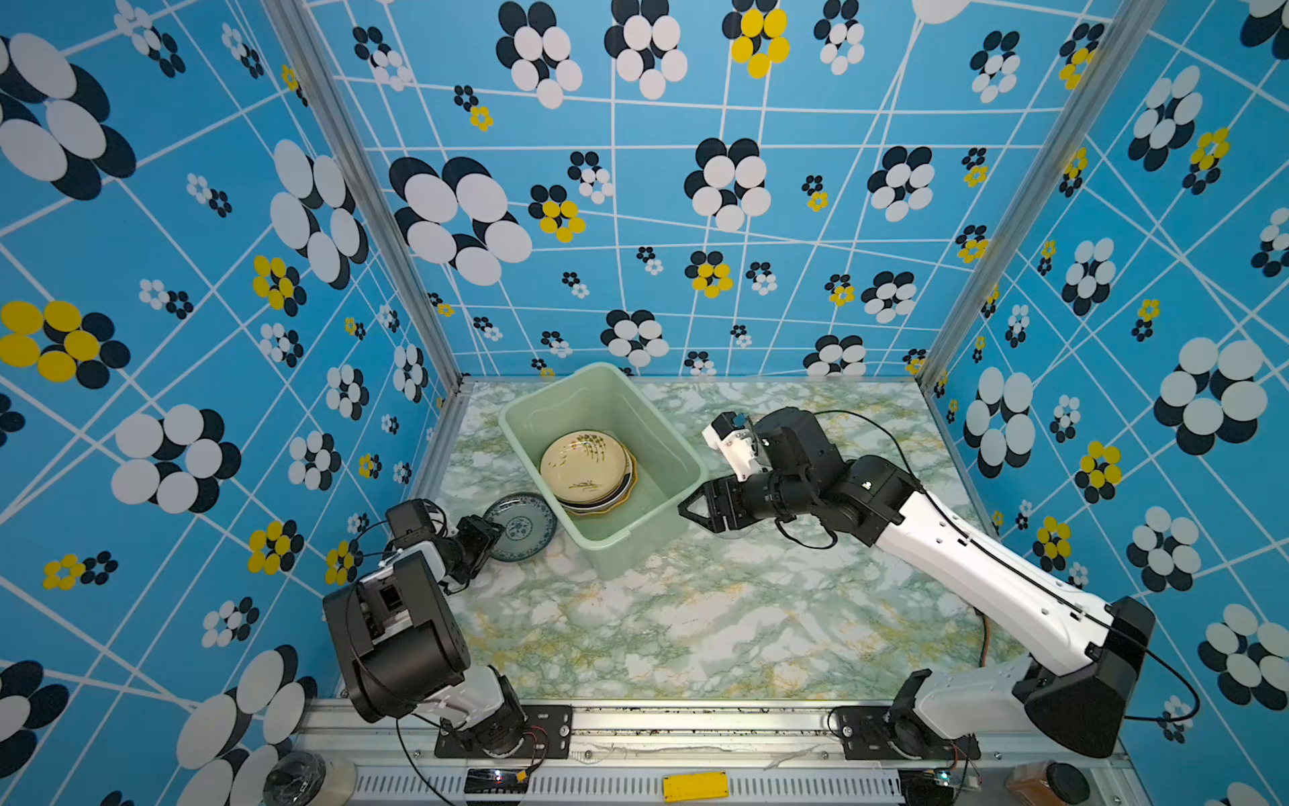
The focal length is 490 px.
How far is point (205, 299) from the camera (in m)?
0.593
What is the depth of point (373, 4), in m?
0.708
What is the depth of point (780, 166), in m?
0.882
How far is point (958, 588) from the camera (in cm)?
46.3
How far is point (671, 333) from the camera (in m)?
1.180
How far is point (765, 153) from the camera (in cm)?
86.5
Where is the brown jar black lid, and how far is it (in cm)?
(1042, 782), 64.4 cm
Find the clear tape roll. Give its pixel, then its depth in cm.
(301, 776), 62.8 cm
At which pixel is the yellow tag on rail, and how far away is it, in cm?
(696, 787), 70.2 cm
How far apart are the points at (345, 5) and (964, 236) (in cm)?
110.8
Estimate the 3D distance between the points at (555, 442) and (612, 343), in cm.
30.1
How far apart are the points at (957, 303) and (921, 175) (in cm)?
32.5
